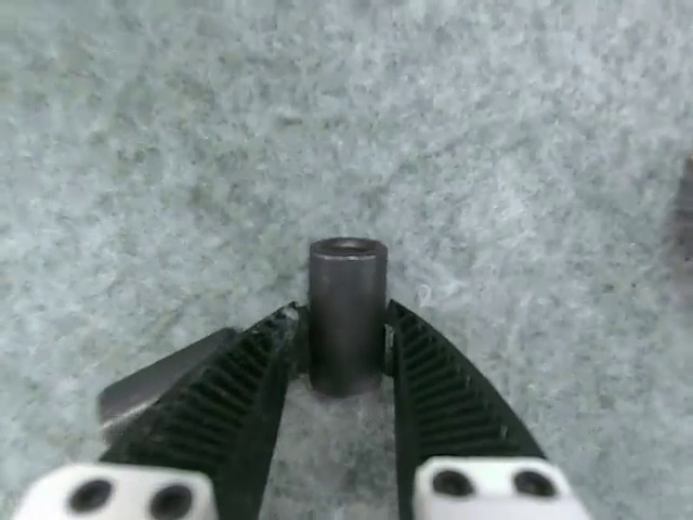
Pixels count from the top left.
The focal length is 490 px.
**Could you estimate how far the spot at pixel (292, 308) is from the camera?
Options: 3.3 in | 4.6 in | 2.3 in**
4.6 in

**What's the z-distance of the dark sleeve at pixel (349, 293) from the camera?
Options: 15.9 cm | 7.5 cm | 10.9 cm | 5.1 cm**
10.9 cm

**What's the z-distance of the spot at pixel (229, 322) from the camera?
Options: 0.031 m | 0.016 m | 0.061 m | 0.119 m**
0.119 m

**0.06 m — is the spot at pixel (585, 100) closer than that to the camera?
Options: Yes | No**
No

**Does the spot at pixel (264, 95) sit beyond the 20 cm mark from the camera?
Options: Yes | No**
No

